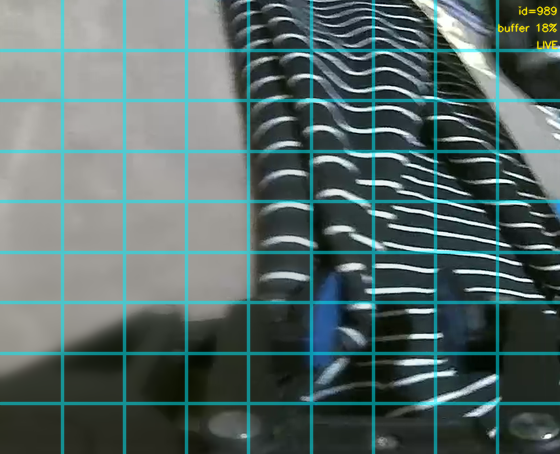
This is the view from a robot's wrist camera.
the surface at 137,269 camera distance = 13.4 cm
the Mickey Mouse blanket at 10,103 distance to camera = 13.6 cm
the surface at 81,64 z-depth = 16.3 cm
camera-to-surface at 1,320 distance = 10.3 cm
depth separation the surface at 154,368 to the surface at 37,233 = 4.2 cm
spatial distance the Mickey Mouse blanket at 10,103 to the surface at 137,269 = 6.4 cm
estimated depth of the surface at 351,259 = 15.7 cm
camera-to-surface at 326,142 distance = 17.9 cm
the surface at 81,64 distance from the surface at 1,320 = 9.8 cm
